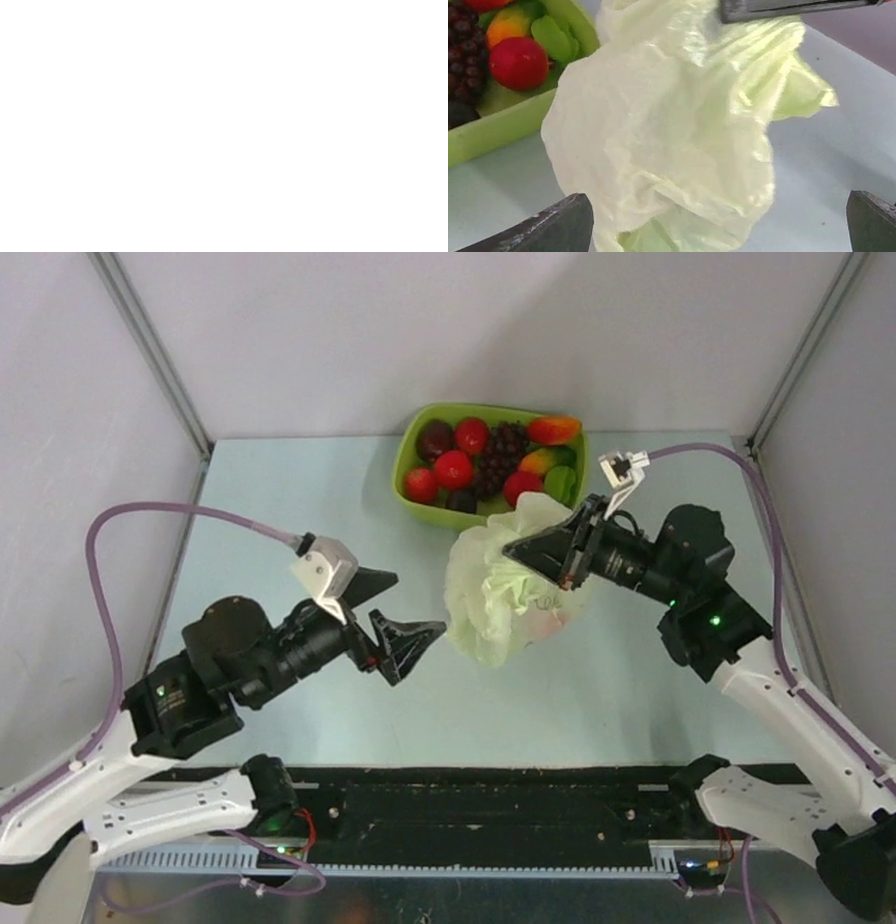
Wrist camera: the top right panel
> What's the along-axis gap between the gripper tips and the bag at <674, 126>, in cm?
Close to 7.6 centimetres.
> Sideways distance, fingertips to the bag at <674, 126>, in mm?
Approximately 23 millimetres to the left.
